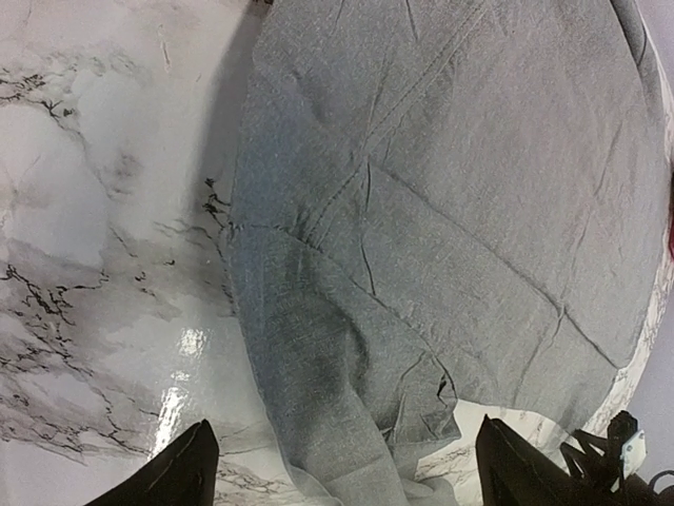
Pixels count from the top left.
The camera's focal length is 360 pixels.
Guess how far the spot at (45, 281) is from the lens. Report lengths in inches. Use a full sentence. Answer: The estimated depth of the spot at (45, 281) from the camera is 4.2in.
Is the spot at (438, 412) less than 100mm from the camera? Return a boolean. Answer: False
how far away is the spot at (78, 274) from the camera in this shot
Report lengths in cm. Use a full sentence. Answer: In camera coordinates, the spot at (78, 274) has a depth of 11.2cm.
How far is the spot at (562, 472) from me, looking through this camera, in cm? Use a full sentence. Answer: The distance between the lens and the spot at (562, 472) is 5.9cm.
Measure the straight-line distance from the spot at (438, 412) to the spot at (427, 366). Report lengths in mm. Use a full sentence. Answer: The spot at (438, 412) and the spot at (427, 366) sit about 39mm from each other.
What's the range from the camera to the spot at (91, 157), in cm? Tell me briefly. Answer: The spot at (91, 157) sits 10.6cm from the camera.
